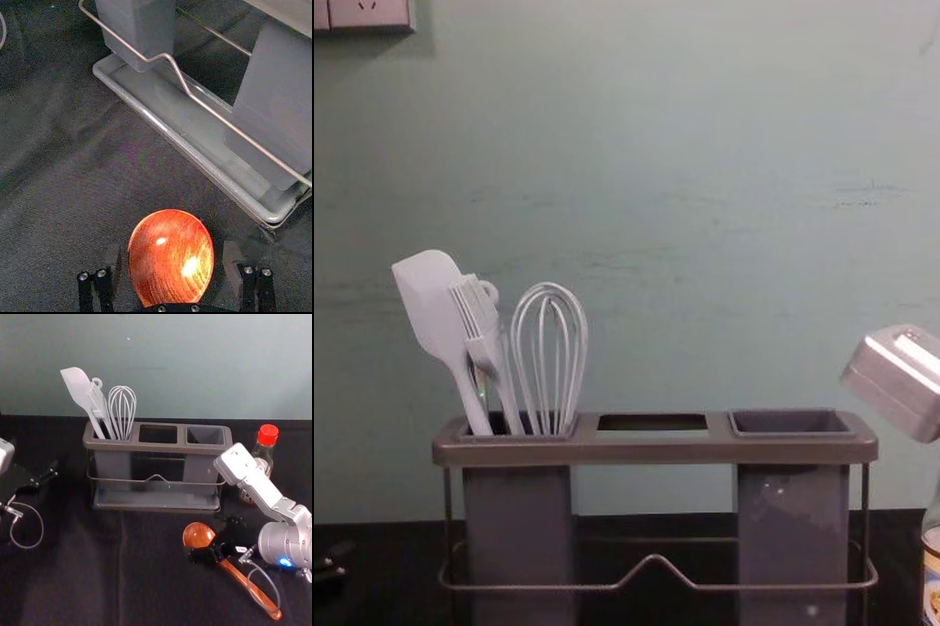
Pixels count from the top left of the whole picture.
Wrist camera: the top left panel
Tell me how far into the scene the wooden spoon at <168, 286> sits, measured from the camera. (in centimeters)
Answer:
Roughly 17.6 centimeters from the viewpoint.
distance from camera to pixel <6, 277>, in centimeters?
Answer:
19.5 centimeters or so.
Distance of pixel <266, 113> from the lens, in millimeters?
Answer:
The depth is 143 millimeters.
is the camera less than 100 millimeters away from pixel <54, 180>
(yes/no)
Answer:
no
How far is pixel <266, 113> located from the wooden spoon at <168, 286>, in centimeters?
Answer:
roughly 13.0 centimeters
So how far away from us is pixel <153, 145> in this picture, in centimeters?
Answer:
Estimated at 24.2 centimeters.
